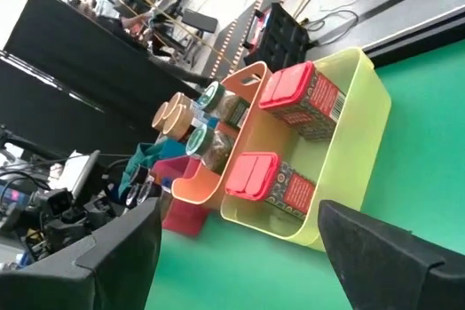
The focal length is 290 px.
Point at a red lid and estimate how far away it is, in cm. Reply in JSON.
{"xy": [256, 169], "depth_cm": 27.4}
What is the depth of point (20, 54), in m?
1.987
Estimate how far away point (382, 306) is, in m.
0.074
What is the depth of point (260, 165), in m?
0.271
